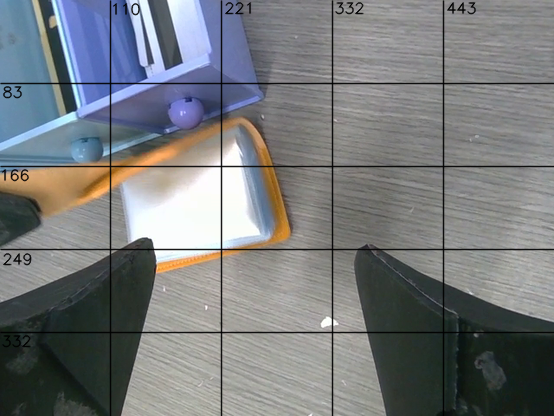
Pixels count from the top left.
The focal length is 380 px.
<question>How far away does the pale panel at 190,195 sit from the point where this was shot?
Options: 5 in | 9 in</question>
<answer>9 in</answer>
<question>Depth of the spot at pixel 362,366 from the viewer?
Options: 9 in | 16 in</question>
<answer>9 in</answer>
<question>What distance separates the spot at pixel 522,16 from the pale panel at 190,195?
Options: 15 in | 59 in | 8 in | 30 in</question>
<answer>8 in</answer>
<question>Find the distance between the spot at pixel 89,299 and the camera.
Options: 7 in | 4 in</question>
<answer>4 in</answer>
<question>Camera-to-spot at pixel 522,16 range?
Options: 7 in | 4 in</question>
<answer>7 in</answer>
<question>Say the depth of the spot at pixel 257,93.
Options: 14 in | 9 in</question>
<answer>9 in</answer>
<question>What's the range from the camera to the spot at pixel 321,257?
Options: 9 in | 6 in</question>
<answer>9 in</answer>
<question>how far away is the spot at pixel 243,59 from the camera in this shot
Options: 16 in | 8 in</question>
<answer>8 in</answer>
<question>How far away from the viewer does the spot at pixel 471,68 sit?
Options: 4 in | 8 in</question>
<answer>8 in</answer>
